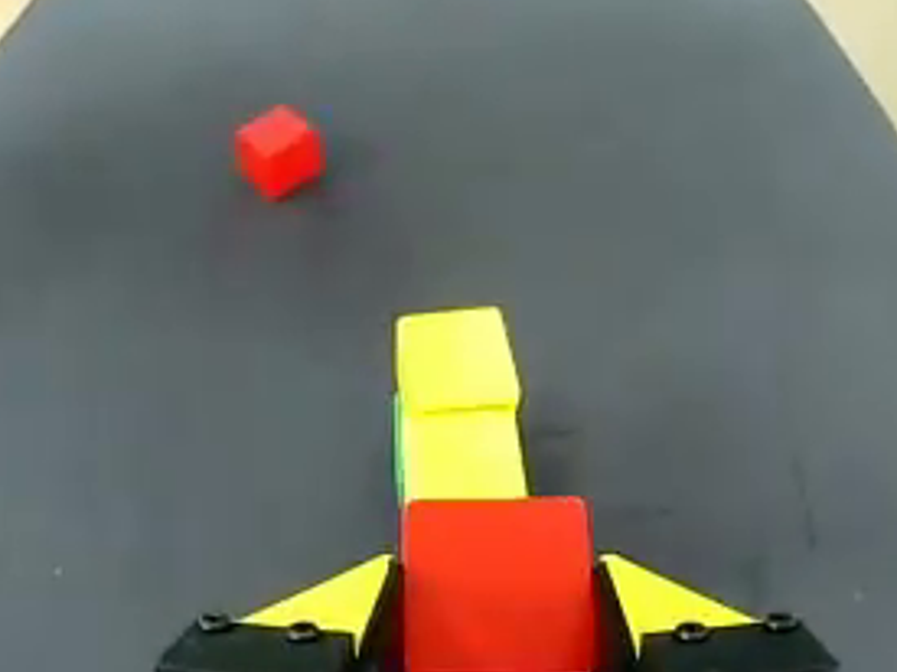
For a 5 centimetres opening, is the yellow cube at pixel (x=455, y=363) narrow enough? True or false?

true

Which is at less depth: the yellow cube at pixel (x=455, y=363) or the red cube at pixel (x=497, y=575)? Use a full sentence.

Comparing how far the yellow cube at pixel (x=455, y=363) and the red cube at pixel (x=497, y=575) are from the camera, the nearer is the red cube.

